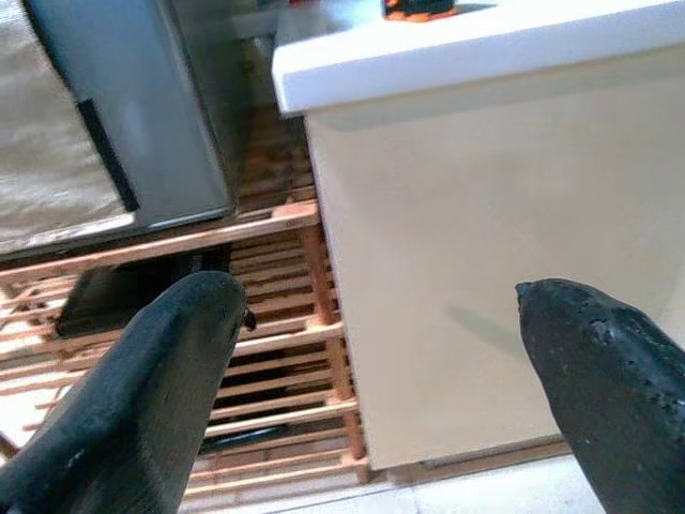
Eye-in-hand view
Prompt: Identify the one closer to the camera: the point at (165, 222) or the point at (474, 460).
[1] the point at (165, 222)
[2] the point at (474, 460)
Response: [1]

Prompt: The point at (596, 438) from the point at (193, 236), distance?
[1] 0.816m
[2] 0.252m
[3] 0.140m
[4] 0.454m
Response: [4]

Prompt: Is the point at (530, 48) at less than 0.2m from the camera?
[1] Yes
[2] No
Response: [2]

Prompt: what is distance of the point at (193, 236) to the camera
[1] 0.759m
[2] 0.186m
[3] 0.475m
[4] 0.298m
Response: [3]

Prompt: Report the point-to-point distance between the point at (474, 460) and the point at (530, 48).
[1] 0.783m
[2] 1.308m
[3] 3.647m
[4] 2.184m
Response: [1]

